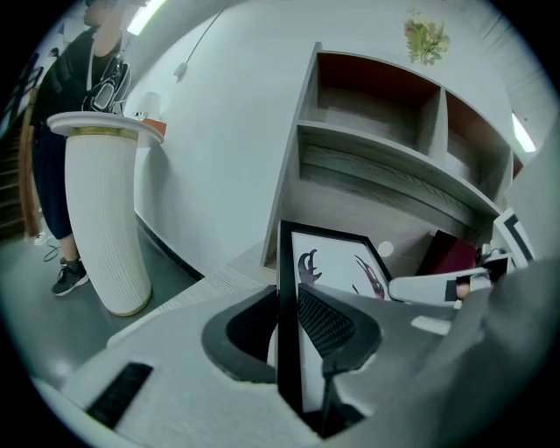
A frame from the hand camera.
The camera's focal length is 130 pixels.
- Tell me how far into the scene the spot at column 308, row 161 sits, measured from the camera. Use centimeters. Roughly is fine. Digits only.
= 35
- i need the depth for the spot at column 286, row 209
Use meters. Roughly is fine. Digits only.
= 0.35
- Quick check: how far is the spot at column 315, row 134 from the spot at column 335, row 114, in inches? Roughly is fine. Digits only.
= 6
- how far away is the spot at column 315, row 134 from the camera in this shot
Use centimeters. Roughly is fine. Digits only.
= 25
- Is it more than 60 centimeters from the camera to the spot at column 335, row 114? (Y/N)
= N
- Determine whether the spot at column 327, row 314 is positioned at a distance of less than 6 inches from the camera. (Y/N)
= Y
